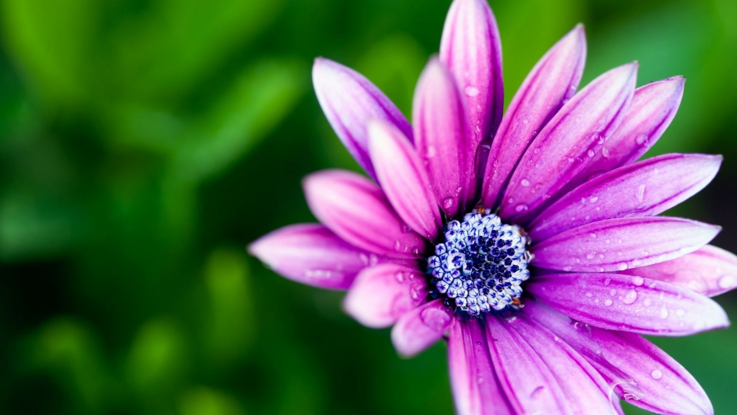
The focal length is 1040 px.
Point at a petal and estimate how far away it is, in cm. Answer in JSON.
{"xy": [628, 303], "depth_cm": 12.5}
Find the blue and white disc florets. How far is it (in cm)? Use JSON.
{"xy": [480, 264], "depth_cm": 13.8}
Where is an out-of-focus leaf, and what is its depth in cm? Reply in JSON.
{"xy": [239, 120], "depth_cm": 17.5}
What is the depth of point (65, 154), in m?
0.206
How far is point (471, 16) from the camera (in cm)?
12.4
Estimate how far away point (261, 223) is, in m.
0.209
